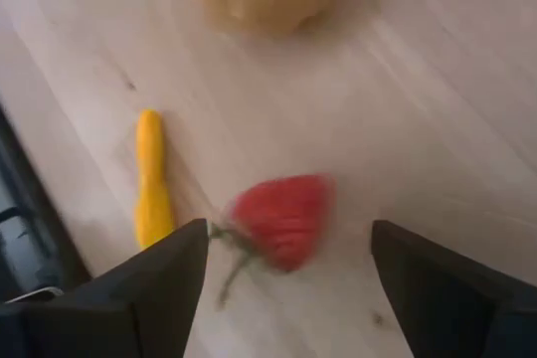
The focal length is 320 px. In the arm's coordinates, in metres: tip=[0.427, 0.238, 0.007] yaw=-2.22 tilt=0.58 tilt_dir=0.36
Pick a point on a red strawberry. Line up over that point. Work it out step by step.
Red strawberry: at (282, 219)
Where the gripper would land: (298, 229)
Error right in the image ≈ -0.005 m
Error up in the image ≈ 0.004 m
Image right, in the arm's axes = (cos(yaw), sin(yaw)) = (cos(-2.22), sin(-2.22)) = (-0.605, -0.797)
Image up, in the arm's axes = (-sin(yaw), cos(yaw)) = (0.797, -0.605)
Move = error right · image right + error up · image up = -0.005 · (-0.605, -0.797) + 0.004 · (0.797, -0.605) = (0.006, 0.002) m
Target = tip + move = (0.427, 0.238) + (0.006, 0.002) = (0.433, 0.240) m
Length of the move = √(0.006² + 0.002²) = 0.006 m
Lined up before the move (within 0.02 m)? 0.006 < 0.02, so yes
